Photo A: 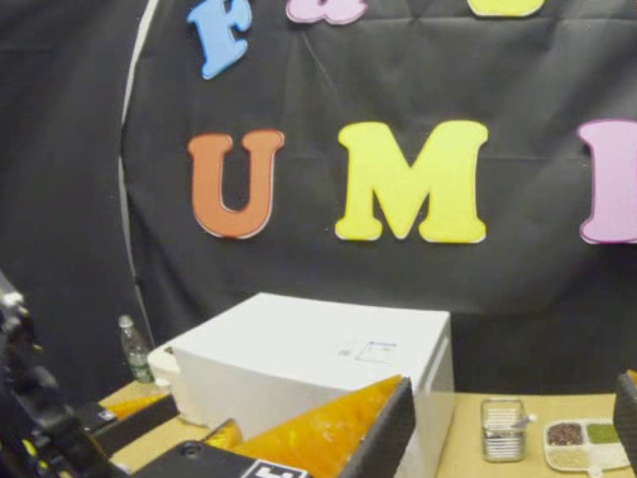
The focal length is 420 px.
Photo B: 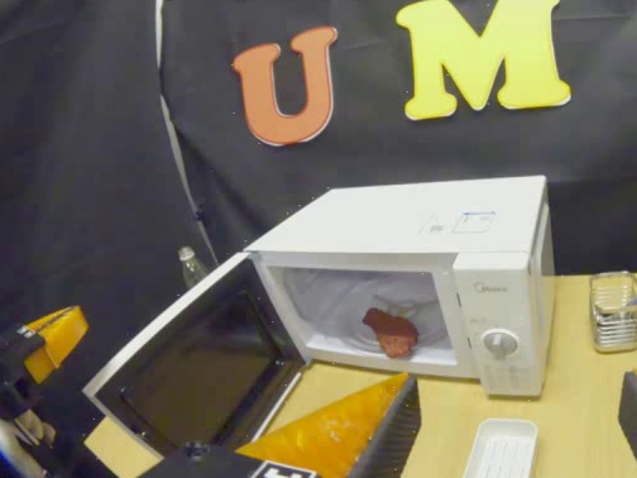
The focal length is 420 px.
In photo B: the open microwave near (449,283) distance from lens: 443 millimeters
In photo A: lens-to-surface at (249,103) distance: 1048 millimeters
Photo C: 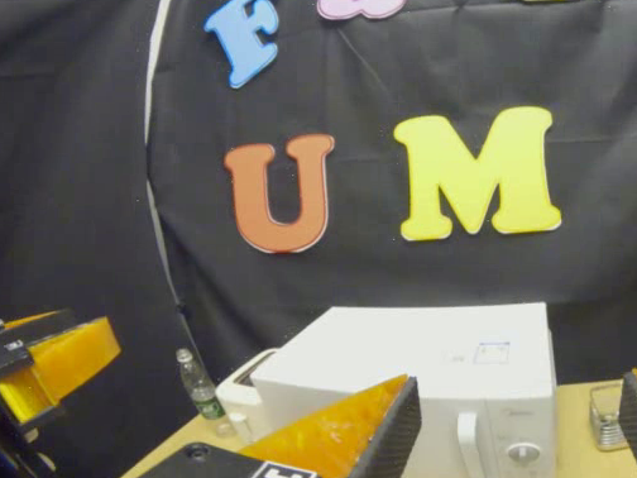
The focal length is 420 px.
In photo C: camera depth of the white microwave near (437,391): 424 millimeters
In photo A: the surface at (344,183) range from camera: 980 millimeters
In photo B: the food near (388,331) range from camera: 608 millimeters
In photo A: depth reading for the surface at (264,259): 1090 millimeters
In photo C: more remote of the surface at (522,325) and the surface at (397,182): The surface at (397,182)
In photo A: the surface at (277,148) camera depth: 1016 millimeters
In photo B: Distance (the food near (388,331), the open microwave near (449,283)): 200 millimeters
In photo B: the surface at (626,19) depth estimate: 500 millimeters
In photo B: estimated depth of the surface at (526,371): 418 millimeters
